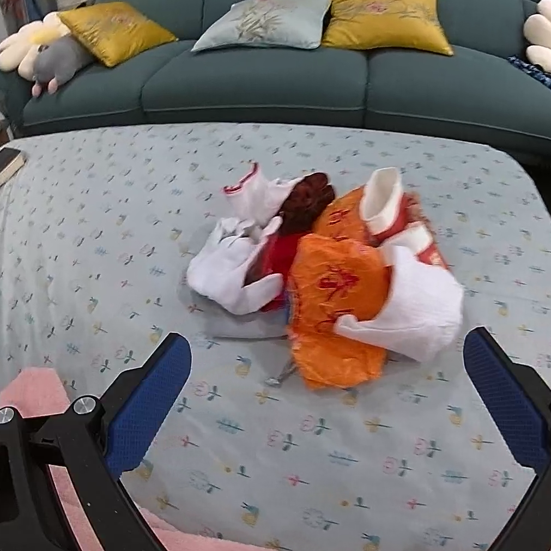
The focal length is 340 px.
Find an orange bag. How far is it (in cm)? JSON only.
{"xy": [337, 277], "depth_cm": 26.7}
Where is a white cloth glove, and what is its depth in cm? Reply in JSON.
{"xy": [218, 270], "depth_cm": 31.7}
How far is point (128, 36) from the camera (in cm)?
97.4
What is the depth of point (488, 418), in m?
0.24
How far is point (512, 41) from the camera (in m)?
1.09
